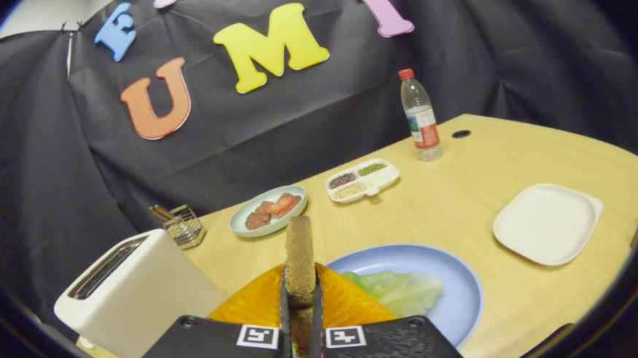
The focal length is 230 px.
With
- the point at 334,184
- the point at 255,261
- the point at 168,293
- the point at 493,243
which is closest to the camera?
the point at 168,293

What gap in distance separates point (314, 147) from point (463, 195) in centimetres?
54.7

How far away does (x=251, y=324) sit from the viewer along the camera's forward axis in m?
0.075

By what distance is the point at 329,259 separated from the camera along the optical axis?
1.107 ft

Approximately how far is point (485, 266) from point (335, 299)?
8.60 inches

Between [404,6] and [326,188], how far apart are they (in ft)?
2.888

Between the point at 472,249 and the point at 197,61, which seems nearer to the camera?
the point at 472,249

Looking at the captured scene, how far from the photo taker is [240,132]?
2.473ft

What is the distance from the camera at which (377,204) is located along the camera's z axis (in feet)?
1.439

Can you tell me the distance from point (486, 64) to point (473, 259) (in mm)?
951

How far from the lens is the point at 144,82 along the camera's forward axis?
63.6cm

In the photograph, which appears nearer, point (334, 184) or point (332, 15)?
point (334, 184)

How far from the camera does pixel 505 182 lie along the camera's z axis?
315 millimetres

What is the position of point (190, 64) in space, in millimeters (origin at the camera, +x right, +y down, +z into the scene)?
(-467, -468, 655)

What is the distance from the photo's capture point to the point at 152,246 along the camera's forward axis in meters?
0.184

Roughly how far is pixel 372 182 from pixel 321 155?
1.125ft

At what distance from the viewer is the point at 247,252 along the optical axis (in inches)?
16.75

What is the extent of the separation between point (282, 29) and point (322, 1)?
0.216 metres

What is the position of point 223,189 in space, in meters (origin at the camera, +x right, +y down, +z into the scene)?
(-0.347, 0.049, 0.810)

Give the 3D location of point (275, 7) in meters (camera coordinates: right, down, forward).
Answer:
(-0.155, -0.720, 0.620)

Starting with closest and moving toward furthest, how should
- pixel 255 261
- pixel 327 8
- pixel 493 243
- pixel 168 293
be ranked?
1. pixel 168 293
2. pixel 493 243
3. pixel 255 261
4. pixel 327 8

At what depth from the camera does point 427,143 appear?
19.09 inches

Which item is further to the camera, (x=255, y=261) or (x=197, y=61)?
(x=197, y=61)
